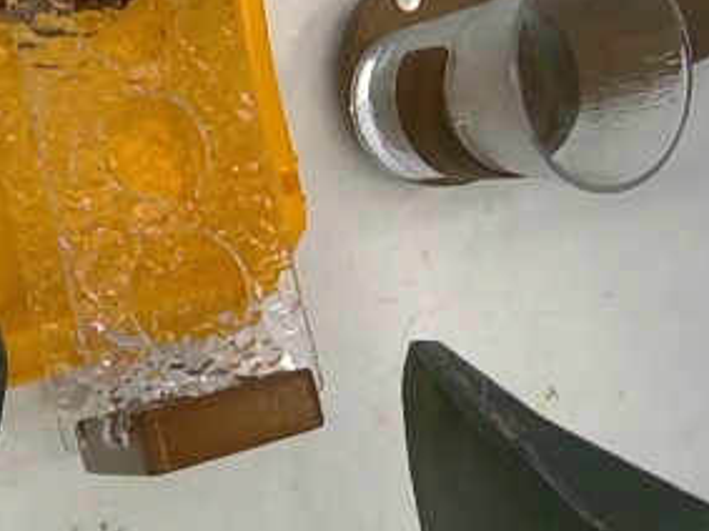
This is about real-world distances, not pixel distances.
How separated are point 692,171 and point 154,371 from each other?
0.368 metres

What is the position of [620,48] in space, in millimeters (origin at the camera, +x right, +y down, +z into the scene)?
(95, -79, 368)

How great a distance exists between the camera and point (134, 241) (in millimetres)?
297

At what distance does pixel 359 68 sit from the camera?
421 millimetres

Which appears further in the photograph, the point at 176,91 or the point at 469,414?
the point at 176,91

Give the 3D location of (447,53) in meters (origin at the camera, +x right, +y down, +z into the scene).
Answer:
(0.032, -0.076, 0.357)

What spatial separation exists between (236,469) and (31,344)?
0.147 m

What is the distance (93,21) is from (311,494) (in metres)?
0.239

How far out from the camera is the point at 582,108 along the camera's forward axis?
382 millimetres

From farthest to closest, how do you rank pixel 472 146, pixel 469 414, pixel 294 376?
pixel 472 146
pixel 294 376
pixel 469 414

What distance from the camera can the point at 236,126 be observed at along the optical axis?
0.324 meters

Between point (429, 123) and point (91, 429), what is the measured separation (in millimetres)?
165

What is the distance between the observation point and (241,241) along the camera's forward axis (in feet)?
1.040

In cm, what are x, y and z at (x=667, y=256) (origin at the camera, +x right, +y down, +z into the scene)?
(16.6, -0.5, 55.0)

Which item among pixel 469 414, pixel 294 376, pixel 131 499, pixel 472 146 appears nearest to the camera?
pixel 469 414

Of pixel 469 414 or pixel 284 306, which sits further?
pixel 284 306

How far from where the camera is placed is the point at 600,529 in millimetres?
80

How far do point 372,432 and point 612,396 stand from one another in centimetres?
14.7

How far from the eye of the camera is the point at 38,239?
0.291 m

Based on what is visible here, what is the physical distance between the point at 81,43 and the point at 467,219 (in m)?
0.234

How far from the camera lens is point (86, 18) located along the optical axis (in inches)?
11.88

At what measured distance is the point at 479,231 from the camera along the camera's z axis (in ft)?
1.594
